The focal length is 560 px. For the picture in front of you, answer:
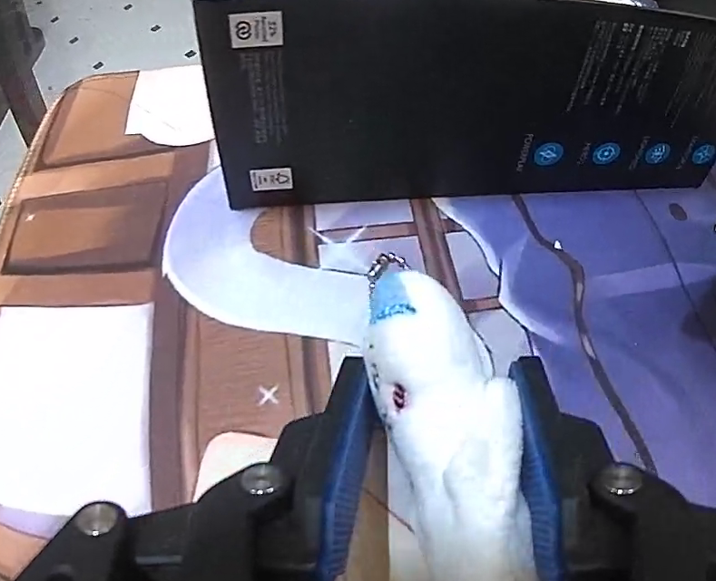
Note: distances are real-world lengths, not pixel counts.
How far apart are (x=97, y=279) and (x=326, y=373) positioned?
7.7 cm

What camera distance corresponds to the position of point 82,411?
0.14 metres

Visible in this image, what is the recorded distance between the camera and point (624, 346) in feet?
0.48

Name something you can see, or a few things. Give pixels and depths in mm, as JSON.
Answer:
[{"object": "black box", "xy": [475, 99], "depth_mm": 144}, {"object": "printed mat", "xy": [103, 262], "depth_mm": 162}, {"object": "white plush toy", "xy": [457, 443], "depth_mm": 98}]

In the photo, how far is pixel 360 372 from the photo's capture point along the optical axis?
0.11 metres

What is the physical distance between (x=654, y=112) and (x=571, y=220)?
1.79 inches

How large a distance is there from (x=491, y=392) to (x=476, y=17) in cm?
8.8

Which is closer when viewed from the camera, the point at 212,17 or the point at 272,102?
the point at 212,17

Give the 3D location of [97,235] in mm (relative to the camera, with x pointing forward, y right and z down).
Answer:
(168, -86, -16)

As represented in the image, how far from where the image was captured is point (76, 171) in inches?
7.20

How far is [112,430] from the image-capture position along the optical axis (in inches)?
5.24

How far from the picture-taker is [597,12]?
0.12 metres

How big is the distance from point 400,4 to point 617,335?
0.11 metres

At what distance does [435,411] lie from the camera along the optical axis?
0.10 metres

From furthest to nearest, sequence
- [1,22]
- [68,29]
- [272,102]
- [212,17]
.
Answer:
[68,29], [1,22], [272,102], [212,17]

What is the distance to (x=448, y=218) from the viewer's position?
0.567 feet

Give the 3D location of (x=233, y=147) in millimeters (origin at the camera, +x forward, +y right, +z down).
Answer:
(152, -36, -40)

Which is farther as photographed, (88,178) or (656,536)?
(88,178)
